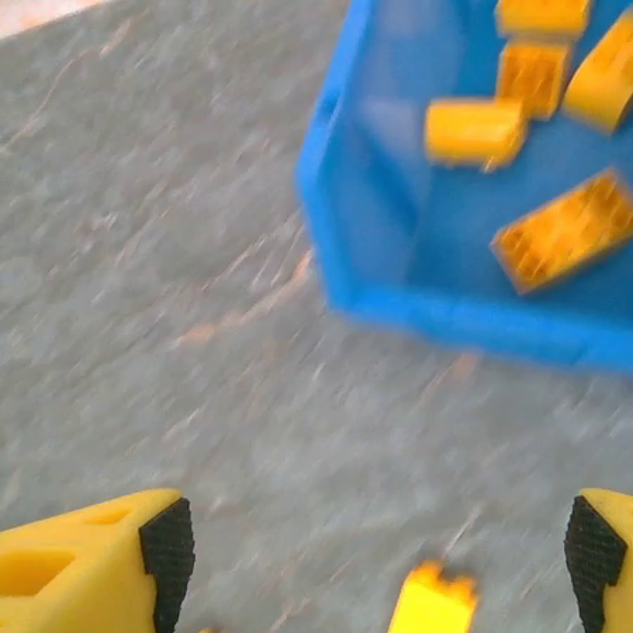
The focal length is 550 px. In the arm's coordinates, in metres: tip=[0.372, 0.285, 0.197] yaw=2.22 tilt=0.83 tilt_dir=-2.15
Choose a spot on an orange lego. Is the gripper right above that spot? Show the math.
Orange lego: at (591, 220)
Spot straight below the gripper: (514, 497)
Offset right in the image: about 0.048 m
Offset up in the image: about 0.123 m
Image right, in the arm's axes = (cos(yaw), sin(yaw)) = (cos(2.22), sin(2.22)) = (-0.605, 0.797)
Image up, in the arm's axes = (-sin(yaw), cos(yaw)) = (-0.797, -0.605)
Move = offset right * image right + offset up * image up = 0.048 * (-0.605, 0.797) + 0.123 * (-0.797, -0.605) = (-0.127, -0.036) m
Target = tip + move = (0.372, 0.285) + (-0.127, -0.036) = (0.245, 0.249) m
Length of the move = sqrt((-0.127)^2 + (-0.036)^2) = 0.132 m
Lined up (within 0.02 m)? 0.132 >= 0.02, so no
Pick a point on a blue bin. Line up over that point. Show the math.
Blue bin: at (404, 227)
Spot straight below the gripper: (514, 497)
Offset right in the image: about -0.042 m
Offset up in the image: about 0.133 m
Image right, in the arm's axes = (cos(yaw), sin(yaw)) = (cos(2.22), sin(2.22)) = (-0.605, 0.797)
Image up, in the arm's axes = (-sin(yaw), cos(yaw)) = (-0.797, -0.605)
Move = offset right * image right + offset up * image up = -0.042 * (-0.605, 0.797) + 0.133 * (-0.797, -0.605) = (-0.081, -0.114) m
Target = tip + move = (0.372, 0.285) + (-0.081, -0.114) = (0.291, 0.171) m
Length of the move = sqrt((-0.081)^2 + (-0.114)^2) = 0.140 m
Lined up before the move (within 0.02 m)? 0.140 >= 0.02, so no
